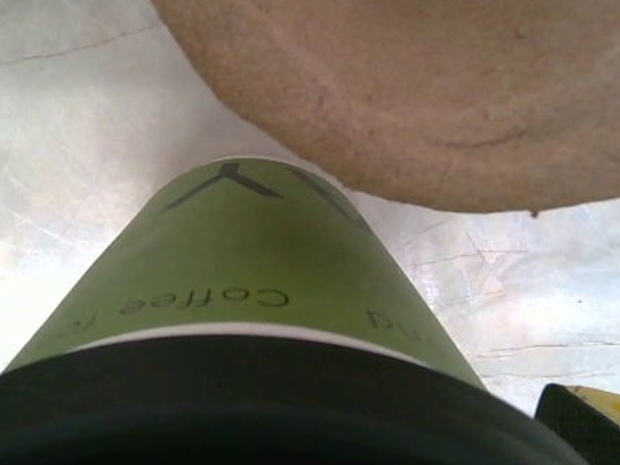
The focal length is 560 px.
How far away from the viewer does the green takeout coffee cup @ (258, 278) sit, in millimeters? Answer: Its depth is about 75mm.
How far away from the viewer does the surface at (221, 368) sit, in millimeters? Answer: Its depth is about 54mm.
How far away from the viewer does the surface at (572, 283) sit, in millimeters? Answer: Its depth is about 167mm.
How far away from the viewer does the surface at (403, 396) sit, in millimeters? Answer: Its depth is about 56mm.
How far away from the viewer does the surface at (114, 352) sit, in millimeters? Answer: Its depth is about 56mm.
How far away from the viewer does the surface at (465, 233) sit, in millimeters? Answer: Its depth is about 158mm.
